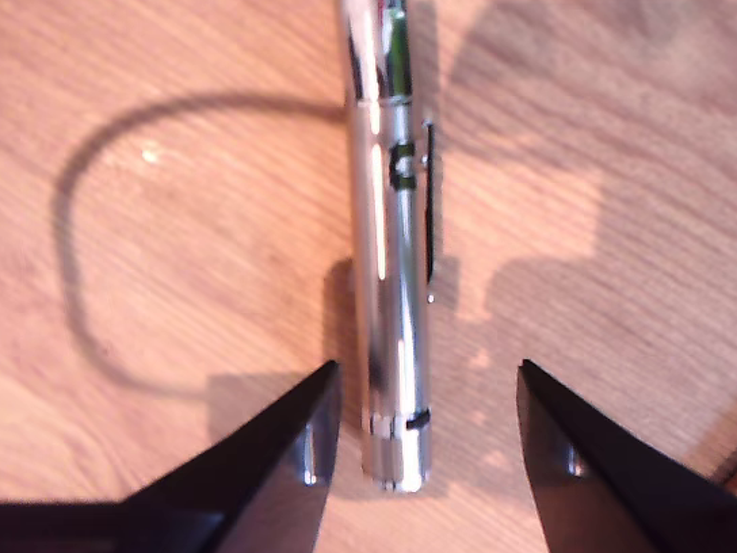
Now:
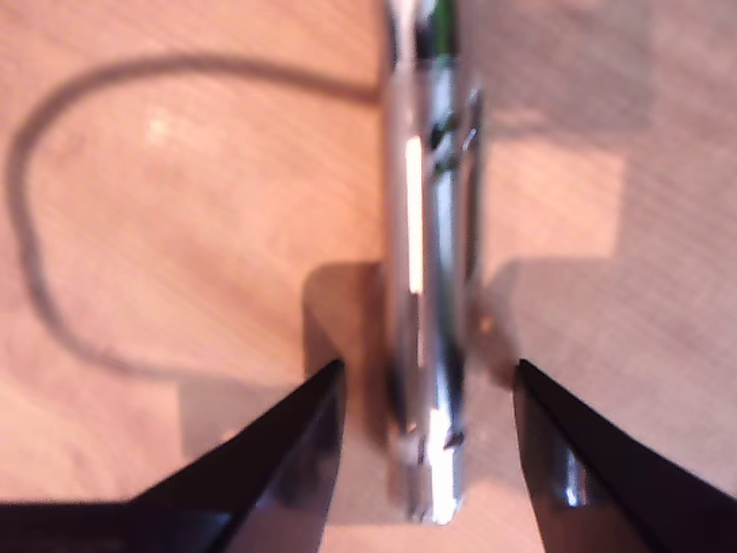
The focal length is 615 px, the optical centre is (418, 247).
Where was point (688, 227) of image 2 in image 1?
[611, 234]
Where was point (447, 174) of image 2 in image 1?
[405, 193]
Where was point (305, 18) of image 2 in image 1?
[281, 64]
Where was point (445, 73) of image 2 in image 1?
[399, 110]
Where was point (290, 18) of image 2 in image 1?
[268, 64]
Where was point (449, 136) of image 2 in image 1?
[404, 161]
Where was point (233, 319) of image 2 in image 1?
[221, 324]
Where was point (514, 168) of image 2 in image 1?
[462, 188]
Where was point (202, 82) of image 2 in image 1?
[193, 118]
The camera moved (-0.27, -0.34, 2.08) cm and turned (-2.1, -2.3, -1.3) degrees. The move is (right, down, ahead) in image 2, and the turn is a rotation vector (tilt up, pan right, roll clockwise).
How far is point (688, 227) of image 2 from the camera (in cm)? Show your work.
Match in image 1: (611, 234)
Lens distortion: small
Corrected for the turn = (611, 234) rotated by (2.1, 2.3, 1.3) degrees = (639, 216)
Parallax in x = 639 - 688 = -49 px
Pixels from centre = 639 - 418 = 221 px
Depth = (focal length * move right - pixels from centre * move ahead) / parallax = (615 * (-0.27) - 221 * 2.08) / (-49) = (-166.05 - 459.68) / (-49) = -625.73 / (-49) = 12.8 cm
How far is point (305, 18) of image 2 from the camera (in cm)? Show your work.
Match in image 1: (281, 64)
Lens distortion: small
Corrected for the turn = (281, 64) rotated by (2.1, 2.3, 1.3) degrees = (310, 38)
Parallax in y = 38 - 18 = 20 px
Pixels from centre = 38 - 247 = -209 px
Depth = (focal length * move down - pixels from centre * move ahead) / parallax = (615 * (-0.34) - (-209) * 2.08) / 20 = (-209.1 - (-434.72)) / 20 = 225.62 / 20 = 11.3 cm
